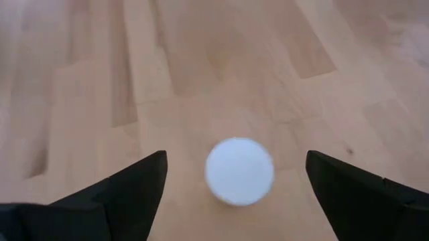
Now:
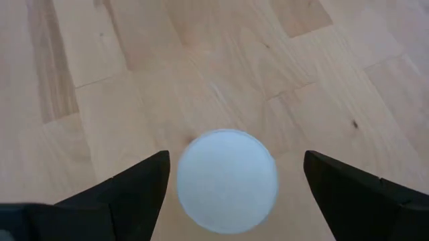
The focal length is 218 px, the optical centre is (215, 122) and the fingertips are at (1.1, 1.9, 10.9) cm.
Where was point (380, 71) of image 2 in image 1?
[375, 110]
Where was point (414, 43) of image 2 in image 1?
[407, 90]
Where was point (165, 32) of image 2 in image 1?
[205, 69]
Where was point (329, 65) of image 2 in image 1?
[331, 102]
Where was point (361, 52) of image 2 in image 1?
[360, 94]
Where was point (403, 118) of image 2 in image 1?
[394, 150]
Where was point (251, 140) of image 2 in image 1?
[258, 147]
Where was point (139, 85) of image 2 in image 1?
[182, 106]
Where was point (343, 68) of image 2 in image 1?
[343, 106]
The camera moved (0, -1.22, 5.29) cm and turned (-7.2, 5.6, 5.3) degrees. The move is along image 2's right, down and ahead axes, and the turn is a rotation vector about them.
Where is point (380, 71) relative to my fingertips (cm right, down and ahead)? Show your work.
In image 1: (375, 110)
Lens distortion: small
Without the rotation = (375, 110) rotated by (7.2, -5.6, -5.3) degrees = (344, 71)
Parallax in x = 344 − 380 = -36 px
Pixels from centre = 344 − 215 = 129 px
Depth = (focal length × move right − pixels from centre × move ahead) / parallax = (218 × 0 − 129 × 5.29) / (-36) = (0 − 682.41) / (-36) = -682.41 / (-36) = 19.0 cm
Right of the camera ≈ 14.6 cm
Down from the camera ≈ -4.5 cm
Offset = (right, down, depth) − fingertips = (14.6, -4.5, 19.0) − (1.1, 1.9, 10.9) = (13.5, -6.4, 8.1) cm
Between the fingers? no
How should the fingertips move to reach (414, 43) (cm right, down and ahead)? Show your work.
In image 1: (407, 90)
Lens distortion: small
Without the rotation = (407, 90) rotated by (7.2, -5.6, -5.3) degrees = (372, 49)
Parallax in x = 372 − 414 = -42 px
Pixels from centre = 372 − 215 = 157 px
Depth = (focal length × move right − pixels from centre × move ahead) / parallax = (218 × 0 − 157 × 5.29) / (-42) = (0 − 830.53) / (-42) = -830.53 / (-42) = 19.8 cm
Right of the camera ≈ 18.4 cm
Down from the camera ≈ -7.3 cm
Offset = (right, down, depth) − fingertips = (18.4, -7.3, 19.8) − (1.1, 1.9, 10.9) = (17.3, -9.2, 8.9) cm
Between the fingers? no
